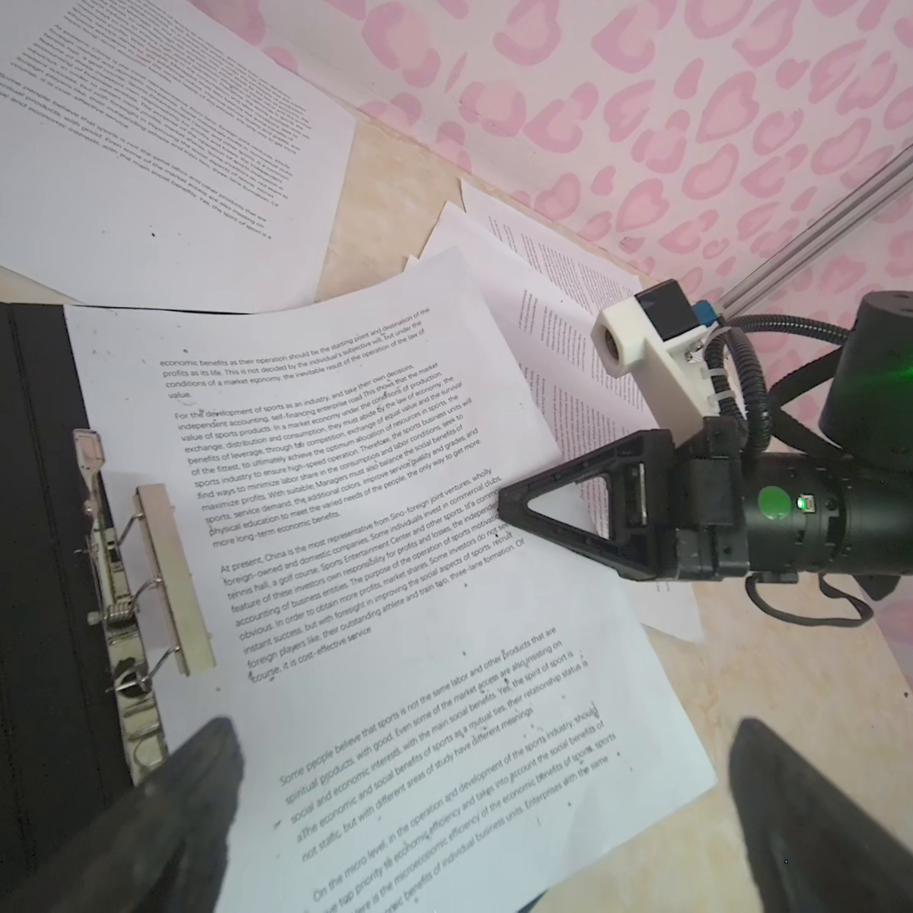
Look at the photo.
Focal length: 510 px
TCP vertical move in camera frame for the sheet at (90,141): up
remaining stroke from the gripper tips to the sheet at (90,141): 26.1 centimeters
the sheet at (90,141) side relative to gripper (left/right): left
